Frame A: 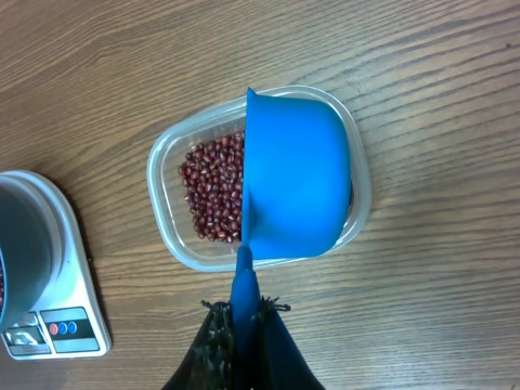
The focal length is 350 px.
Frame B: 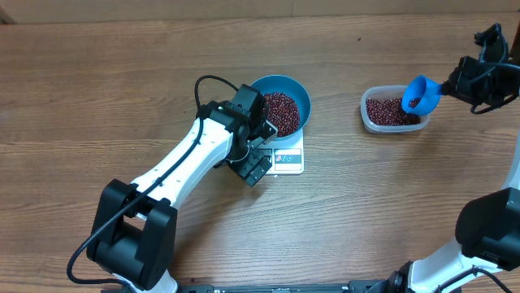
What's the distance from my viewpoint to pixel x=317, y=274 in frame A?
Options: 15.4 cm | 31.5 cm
31.5 cm
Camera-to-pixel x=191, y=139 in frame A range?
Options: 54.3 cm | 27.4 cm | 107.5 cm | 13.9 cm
27.4 cm
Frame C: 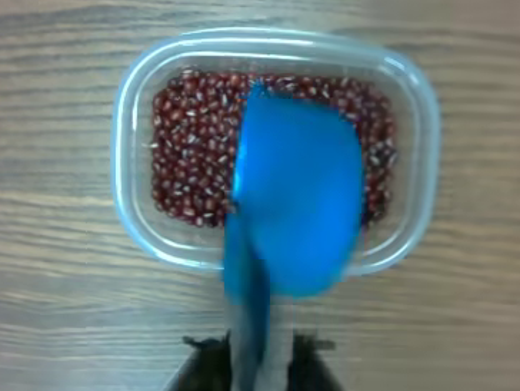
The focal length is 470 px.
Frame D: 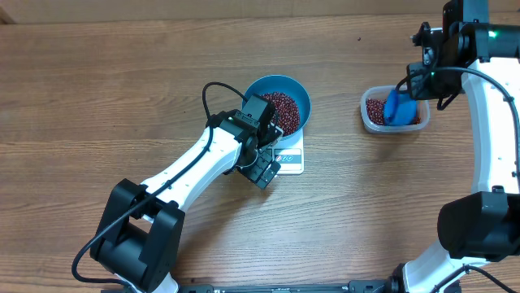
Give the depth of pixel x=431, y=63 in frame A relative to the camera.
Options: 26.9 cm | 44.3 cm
26.9 cm
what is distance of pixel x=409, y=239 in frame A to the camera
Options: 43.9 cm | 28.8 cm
28.8 cm
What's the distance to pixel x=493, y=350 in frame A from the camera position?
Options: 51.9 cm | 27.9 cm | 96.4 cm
27.9 cm
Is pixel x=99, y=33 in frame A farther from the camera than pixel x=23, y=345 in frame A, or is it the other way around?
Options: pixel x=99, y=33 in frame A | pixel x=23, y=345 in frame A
pixel x=23, y=345 in frame A
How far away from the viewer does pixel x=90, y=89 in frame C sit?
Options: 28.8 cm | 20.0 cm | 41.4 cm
28.8 cm
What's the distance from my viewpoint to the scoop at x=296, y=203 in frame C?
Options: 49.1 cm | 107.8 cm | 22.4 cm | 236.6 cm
22.4 cm
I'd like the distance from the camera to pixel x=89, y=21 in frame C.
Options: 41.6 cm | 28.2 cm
28.2 cm
